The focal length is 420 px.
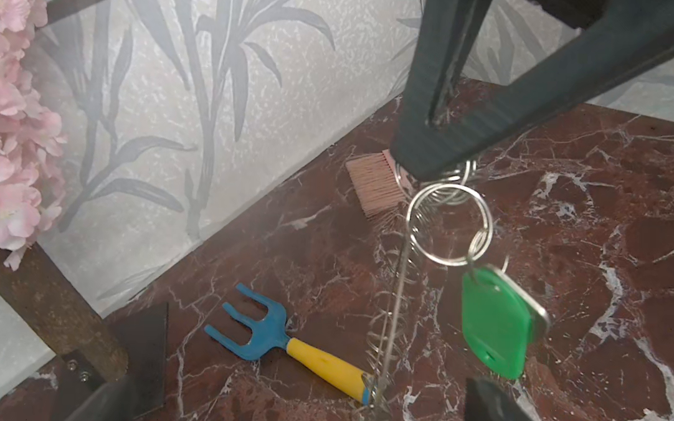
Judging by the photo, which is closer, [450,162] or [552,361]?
[450,162]

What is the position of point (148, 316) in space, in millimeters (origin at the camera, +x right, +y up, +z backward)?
(-258, -132, -561)

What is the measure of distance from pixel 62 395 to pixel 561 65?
61.1cm

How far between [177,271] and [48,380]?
0.654 feet

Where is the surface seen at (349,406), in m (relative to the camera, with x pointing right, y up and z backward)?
(0.009, -0.176, -0.431)

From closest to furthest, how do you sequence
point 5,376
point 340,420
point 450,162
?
point 450,162
point 340,420
point 5,376

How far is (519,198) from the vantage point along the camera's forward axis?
1.870ft

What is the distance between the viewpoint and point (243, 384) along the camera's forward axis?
470 millimetres

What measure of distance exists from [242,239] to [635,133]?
566 mm

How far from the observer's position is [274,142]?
72.0 centimetres

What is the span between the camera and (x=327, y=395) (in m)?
0.44

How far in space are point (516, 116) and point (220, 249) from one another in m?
0.57

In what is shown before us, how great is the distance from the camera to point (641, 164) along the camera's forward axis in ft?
1.86

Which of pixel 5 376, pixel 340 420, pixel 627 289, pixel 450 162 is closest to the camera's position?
pixel 450 162

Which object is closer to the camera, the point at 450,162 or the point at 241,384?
the point at 450,162

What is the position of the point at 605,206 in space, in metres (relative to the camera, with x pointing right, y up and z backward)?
(0.314, 0.008, -0.533)

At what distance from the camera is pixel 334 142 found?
30.13 inches

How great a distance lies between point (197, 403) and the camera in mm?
465

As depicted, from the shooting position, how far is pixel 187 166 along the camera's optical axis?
0.63m

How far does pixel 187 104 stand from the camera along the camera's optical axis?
595 mm

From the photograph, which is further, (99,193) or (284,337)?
(99,193)

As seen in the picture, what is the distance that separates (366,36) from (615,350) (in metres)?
0.59

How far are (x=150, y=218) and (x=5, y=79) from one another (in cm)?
36.5
